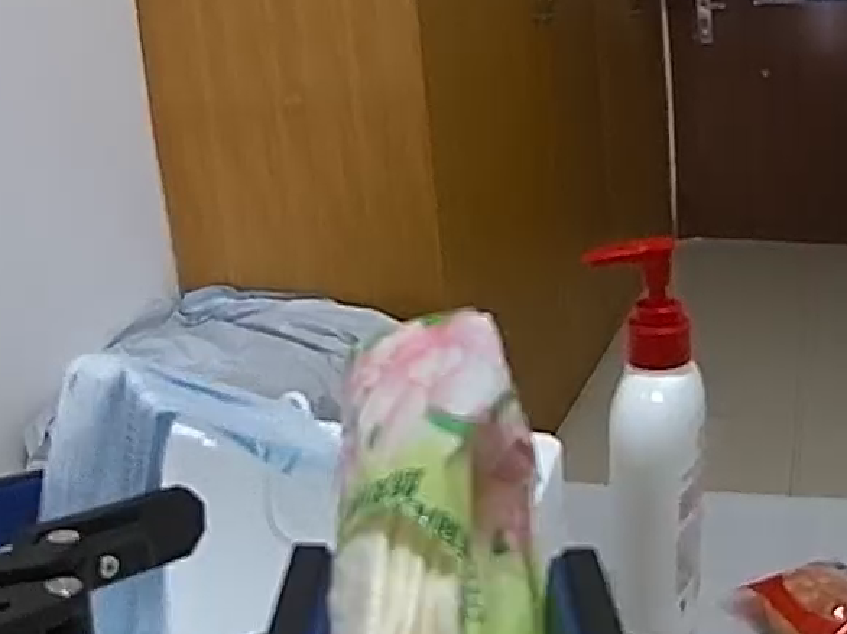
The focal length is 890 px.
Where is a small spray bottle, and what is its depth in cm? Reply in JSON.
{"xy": [661, 393], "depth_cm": 35.9}
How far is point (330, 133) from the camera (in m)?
1.505
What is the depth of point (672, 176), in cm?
373.4
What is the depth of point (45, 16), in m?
1.342
